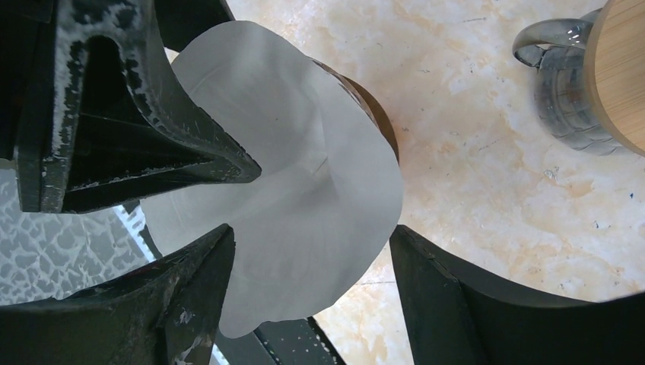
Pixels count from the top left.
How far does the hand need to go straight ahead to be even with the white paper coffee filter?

3.2 cm

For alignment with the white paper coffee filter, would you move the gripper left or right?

left

